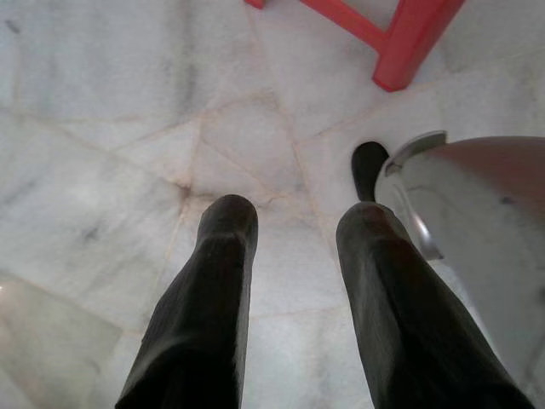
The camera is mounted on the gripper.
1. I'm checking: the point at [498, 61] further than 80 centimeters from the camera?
no
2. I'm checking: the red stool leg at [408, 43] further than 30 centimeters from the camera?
yes
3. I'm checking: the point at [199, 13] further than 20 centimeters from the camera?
yes
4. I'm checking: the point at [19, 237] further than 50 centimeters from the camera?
yes
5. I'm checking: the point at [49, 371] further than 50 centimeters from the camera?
yes
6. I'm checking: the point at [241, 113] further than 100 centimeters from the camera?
no
